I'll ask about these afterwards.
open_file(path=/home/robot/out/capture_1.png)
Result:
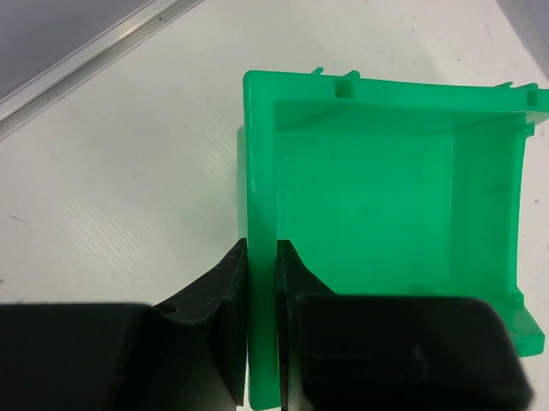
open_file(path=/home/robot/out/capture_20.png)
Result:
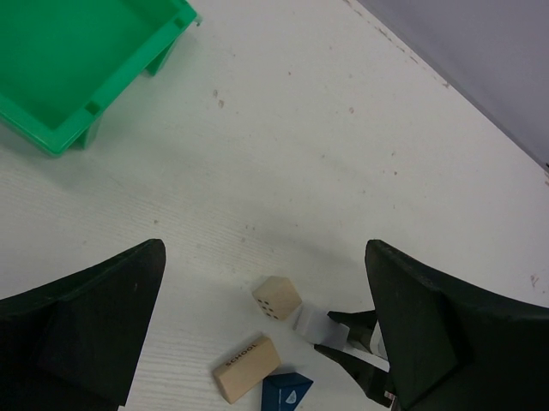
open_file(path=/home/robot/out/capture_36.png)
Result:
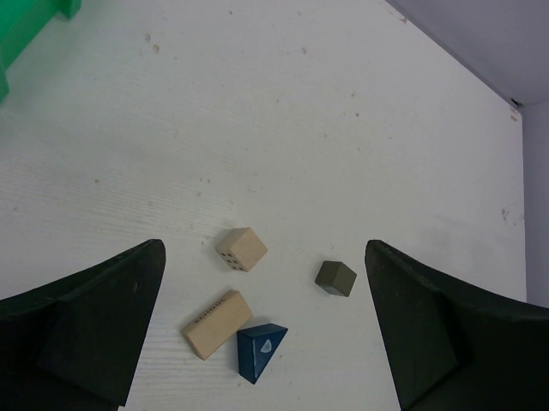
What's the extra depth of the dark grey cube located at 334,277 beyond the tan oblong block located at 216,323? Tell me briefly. 6.6 centimeters, approximately.
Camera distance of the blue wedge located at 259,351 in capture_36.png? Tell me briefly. 29.8 centimeters from the camera.
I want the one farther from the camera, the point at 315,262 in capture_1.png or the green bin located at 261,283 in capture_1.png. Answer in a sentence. The point at 315,262 in capture_1.png is further.
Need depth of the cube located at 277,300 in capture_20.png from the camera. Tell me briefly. About 30.9 centimeters from the camera.
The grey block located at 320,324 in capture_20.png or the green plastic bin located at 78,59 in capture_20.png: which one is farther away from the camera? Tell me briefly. The grey block, by depth.
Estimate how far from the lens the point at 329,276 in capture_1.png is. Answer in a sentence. It's about 19.8 centimeters away.
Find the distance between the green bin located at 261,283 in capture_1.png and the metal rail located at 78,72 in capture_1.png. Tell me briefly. Just about 24.0 centimeters.
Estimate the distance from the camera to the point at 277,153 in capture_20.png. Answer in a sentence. Its depth is about 36.0 centimeters.
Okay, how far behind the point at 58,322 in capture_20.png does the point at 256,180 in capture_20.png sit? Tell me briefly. Just about 26.5 centimeters.
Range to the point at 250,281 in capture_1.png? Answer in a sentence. The point at 250,281 in capture_1.png sits about 11.8 centimeters away.
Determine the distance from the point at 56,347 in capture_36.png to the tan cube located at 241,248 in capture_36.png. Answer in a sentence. It's about 22.1 centimeters.
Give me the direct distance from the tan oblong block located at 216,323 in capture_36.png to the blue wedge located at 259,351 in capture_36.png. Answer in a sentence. My estimate is 4.6 centimeters.
